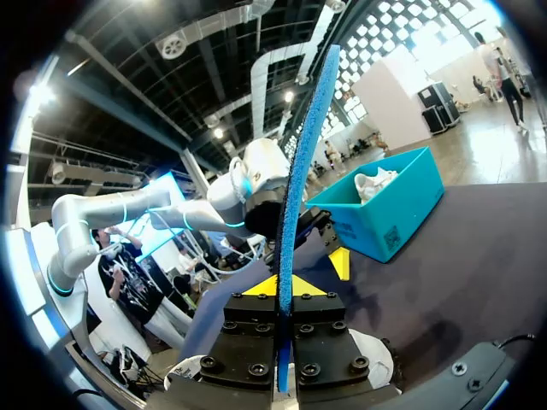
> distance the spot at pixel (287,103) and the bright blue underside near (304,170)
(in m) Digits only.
8.51
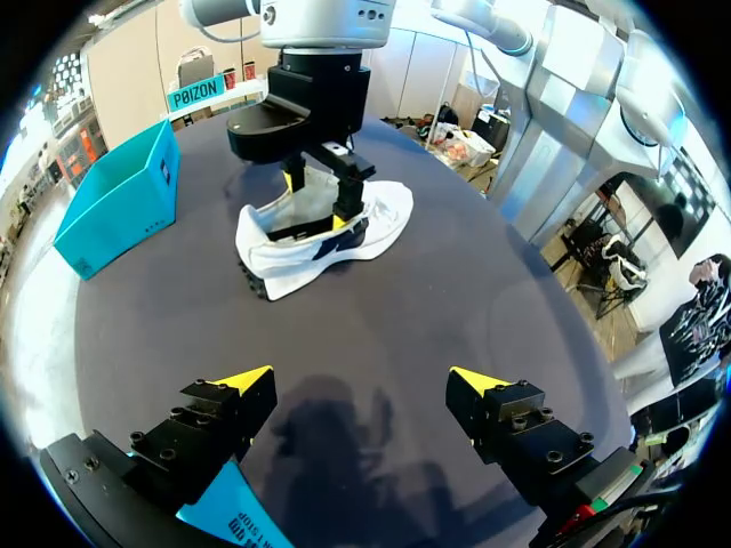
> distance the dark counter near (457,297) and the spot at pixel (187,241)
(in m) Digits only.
0.47
